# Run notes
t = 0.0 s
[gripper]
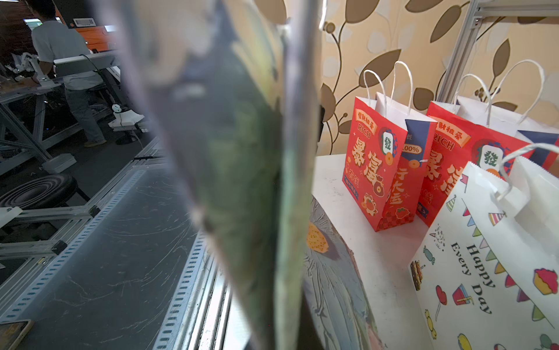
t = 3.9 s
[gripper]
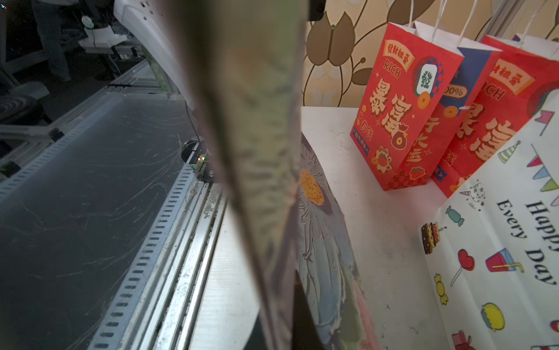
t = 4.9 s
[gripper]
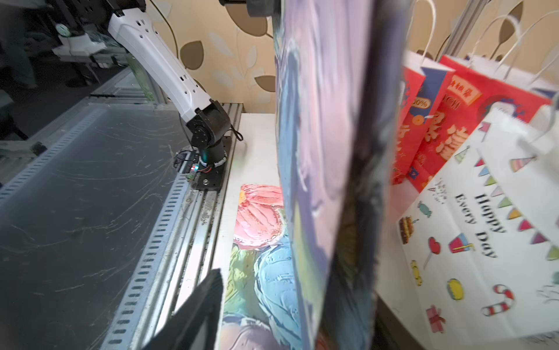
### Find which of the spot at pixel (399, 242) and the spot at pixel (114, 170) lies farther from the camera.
the spot at pixel (114, 170)

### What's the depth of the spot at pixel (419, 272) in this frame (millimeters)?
roughly 333mm

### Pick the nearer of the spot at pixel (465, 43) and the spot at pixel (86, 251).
the spot at pixel (86, 251)

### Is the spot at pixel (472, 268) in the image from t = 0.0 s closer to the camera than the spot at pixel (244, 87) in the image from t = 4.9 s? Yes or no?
yes

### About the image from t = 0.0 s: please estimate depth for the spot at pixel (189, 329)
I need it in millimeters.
roughly 380mm

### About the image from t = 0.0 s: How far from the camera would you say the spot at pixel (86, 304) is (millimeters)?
roughly 436mm

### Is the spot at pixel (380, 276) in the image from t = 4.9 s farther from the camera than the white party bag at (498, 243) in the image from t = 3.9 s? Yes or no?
yes

